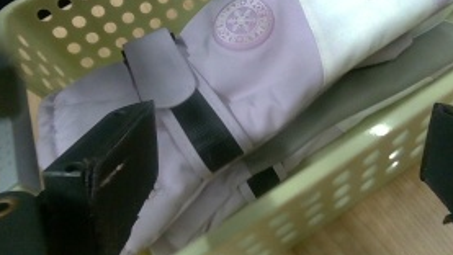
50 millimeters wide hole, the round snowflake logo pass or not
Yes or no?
yes
